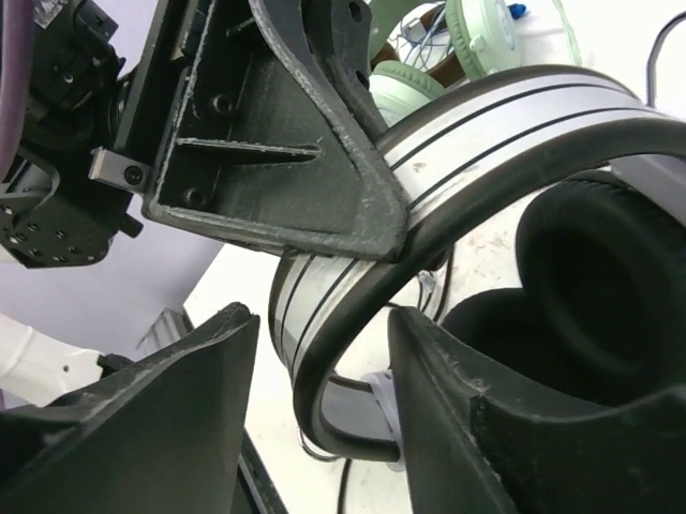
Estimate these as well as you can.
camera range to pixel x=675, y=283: 135mm
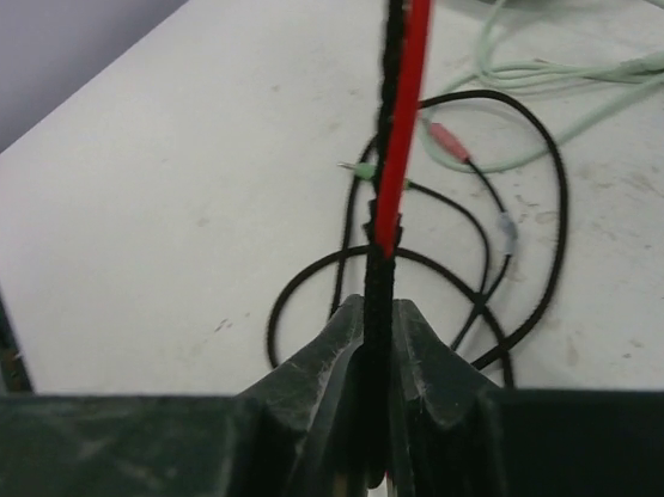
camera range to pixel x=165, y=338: 306mm
